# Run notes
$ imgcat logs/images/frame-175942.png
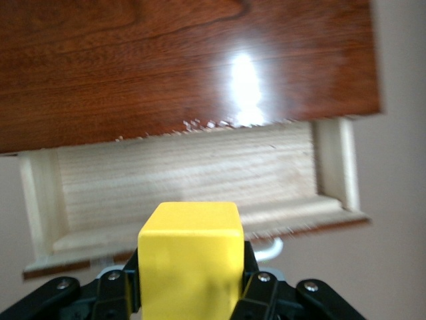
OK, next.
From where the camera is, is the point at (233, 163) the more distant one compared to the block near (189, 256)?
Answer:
yes
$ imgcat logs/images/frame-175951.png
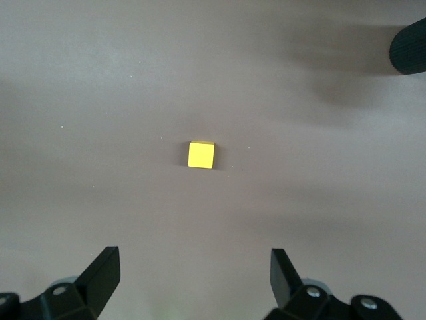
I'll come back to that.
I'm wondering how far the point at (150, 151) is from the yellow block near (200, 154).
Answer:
approx. 12.2 cm
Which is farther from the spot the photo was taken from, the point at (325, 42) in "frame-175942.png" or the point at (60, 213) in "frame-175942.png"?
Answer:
the point at (60, 213) in "frame-175942.png"
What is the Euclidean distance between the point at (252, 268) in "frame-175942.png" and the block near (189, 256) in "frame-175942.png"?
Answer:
approx. 3.1 cm
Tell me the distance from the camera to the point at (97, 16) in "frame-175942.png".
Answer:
approx. 20.1 cm
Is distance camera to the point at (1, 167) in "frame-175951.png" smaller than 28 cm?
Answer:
no
